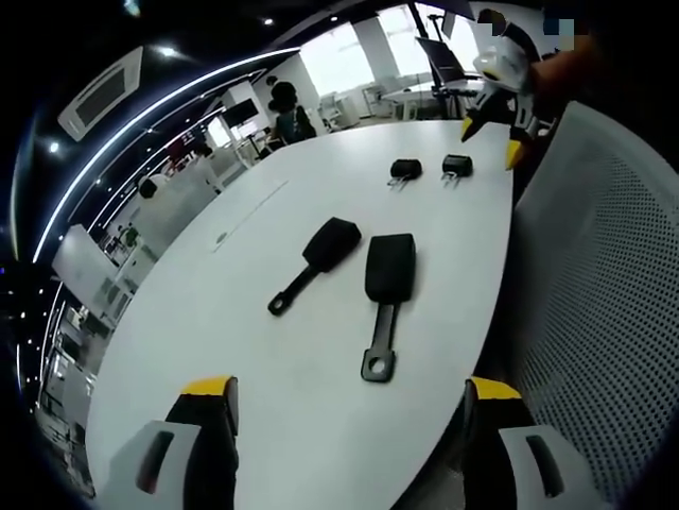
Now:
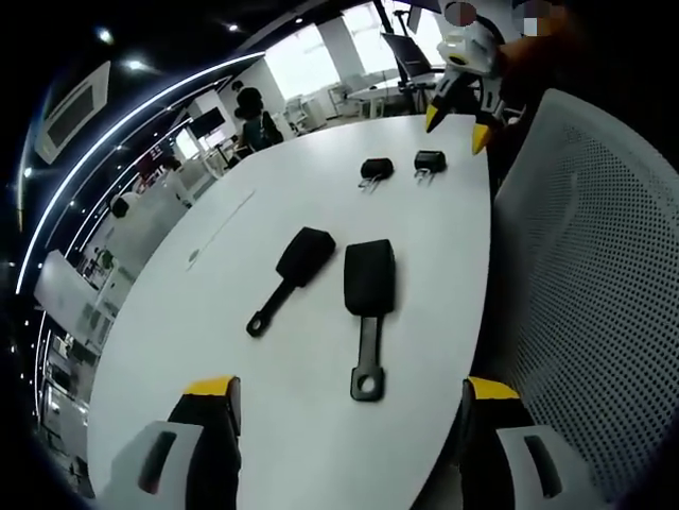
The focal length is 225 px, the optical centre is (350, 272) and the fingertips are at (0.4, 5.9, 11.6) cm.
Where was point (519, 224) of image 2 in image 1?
[537, 230]
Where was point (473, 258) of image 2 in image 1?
[490, 257]
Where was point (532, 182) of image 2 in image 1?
[551, 191]
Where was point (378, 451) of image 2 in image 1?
[380, 431]
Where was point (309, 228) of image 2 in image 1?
[337, 219]
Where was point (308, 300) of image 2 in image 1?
[330, 284]
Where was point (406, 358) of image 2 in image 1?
[418, 344]
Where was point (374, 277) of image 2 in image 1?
[395, 268]
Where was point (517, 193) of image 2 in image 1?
[538, 202]
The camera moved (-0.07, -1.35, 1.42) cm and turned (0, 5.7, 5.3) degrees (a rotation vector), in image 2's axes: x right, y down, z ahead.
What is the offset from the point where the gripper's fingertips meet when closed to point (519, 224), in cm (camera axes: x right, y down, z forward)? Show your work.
In image 1: (537, 230)
Lens distortion: too large to triangulate
Depth by eye ≈ 19.1 cm
Right of the camera ≈ 18.4 cm
Down from the camera ≈ -5.2 cm
From the fingertips = (right, down, depth) − fingertips = (18.4, -5.2, 19.1) − (0.4, 5.9, 11.6) = (18.0, -11.1, 7.5) cm
Would the fingertips close on that exact spot? no
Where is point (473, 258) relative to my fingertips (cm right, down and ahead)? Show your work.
In image 1: (490, 257)
Lens distortion: too large to triangulate
Depth by eye ≈ 21.6 cm
Right of the camera ≈ 13.2 cm
Down from the camera ≈ -1.5 cm
From the fingertips = (right, down, depth) − fingertips = (13.2, -1.5, 21.6) − (0.4, 5.9, 11.6) = (12.8, -7.4, 10.0) cm
Would the fingertips close on that exact spot? no
